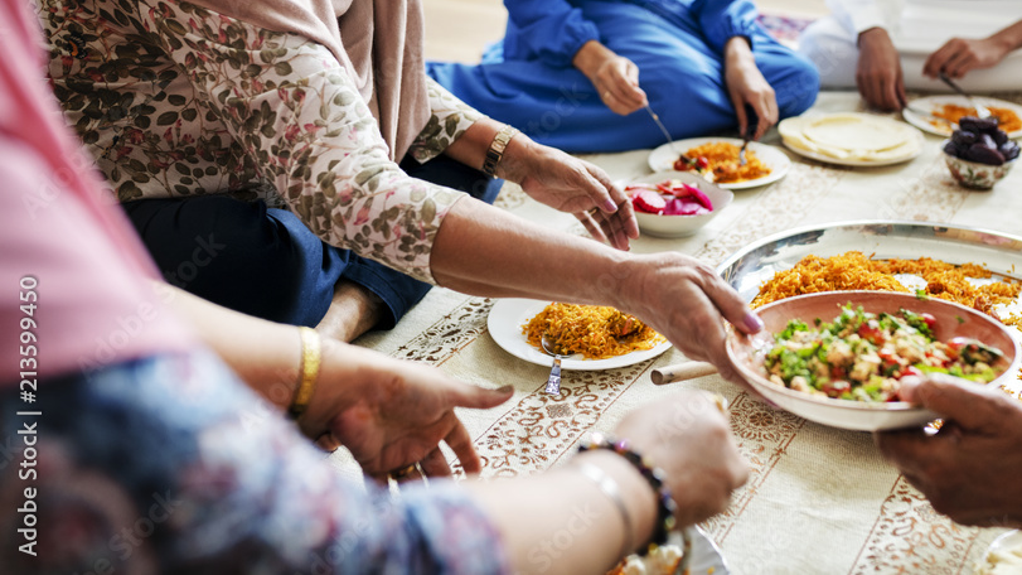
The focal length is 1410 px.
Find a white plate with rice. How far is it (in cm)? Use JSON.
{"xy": [526, 351], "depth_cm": 148.8}
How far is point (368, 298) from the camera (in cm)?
156.4
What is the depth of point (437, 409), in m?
1.151
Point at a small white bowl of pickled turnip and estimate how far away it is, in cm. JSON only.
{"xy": [676, 202], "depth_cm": 181.5}
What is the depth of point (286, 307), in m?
1.484
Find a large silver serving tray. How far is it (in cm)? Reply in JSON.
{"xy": [1013, 262], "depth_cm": 159.5}
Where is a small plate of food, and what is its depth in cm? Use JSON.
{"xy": [867, 353], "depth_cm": 124.0}
